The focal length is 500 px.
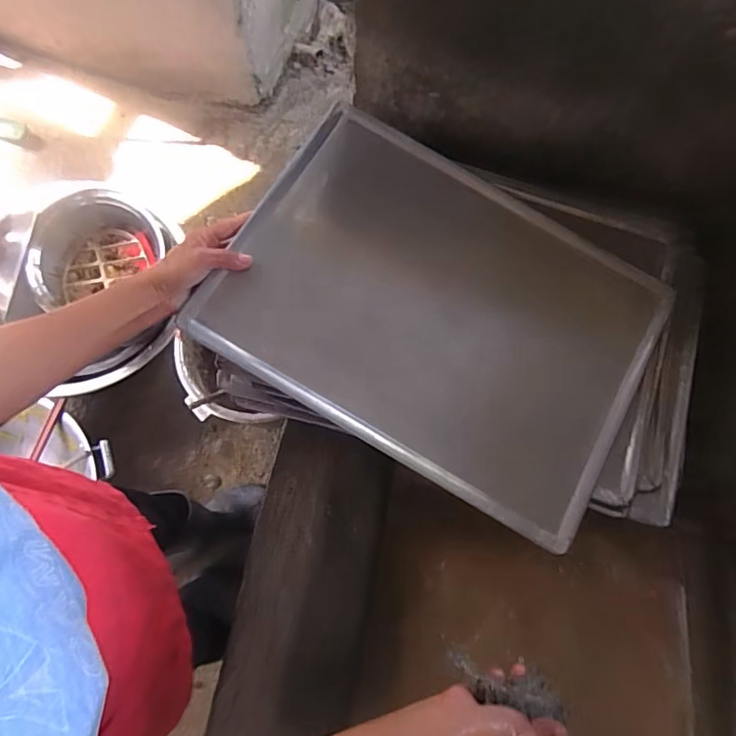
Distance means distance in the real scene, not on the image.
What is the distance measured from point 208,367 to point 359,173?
76.8 centimetres

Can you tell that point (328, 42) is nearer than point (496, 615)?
No

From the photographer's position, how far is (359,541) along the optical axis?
1.752 ft

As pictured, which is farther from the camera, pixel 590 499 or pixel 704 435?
pixel 704 435

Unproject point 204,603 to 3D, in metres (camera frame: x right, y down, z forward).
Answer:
(-0.299, 0.432, 0.917)

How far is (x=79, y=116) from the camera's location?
1.621 meters

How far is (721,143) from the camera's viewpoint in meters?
0.538

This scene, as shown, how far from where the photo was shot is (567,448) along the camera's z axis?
514 mm

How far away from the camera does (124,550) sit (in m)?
0.521

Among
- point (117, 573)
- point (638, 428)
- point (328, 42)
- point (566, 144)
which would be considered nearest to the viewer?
point (117, 573)

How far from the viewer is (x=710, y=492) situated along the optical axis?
58.3 cm

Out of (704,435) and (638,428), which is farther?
(704,435)

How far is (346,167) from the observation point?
56.6cm

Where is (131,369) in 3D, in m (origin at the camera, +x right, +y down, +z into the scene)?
(-0.550, 0.003, 1.165)

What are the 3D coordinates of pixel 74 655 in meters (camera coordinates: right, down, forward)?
(-0.153, 0.149, 0.260)

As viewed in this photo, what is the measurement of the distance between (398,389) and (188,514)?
1.930 ft

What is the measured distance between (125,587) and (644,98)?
2.347 ft

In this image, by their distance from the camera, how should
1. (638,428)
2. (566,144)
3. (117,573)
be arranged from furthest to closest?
(566,144) > (638,428) > (117,573)

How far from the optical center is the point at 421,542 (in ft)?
1.905

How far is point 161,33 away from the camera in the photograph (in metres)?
1.441

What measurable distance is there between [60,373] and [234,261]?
0.625 ft

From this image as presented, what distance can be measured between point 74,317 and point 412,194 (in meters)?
0.370

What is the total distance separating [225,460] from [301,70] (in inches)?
52.95
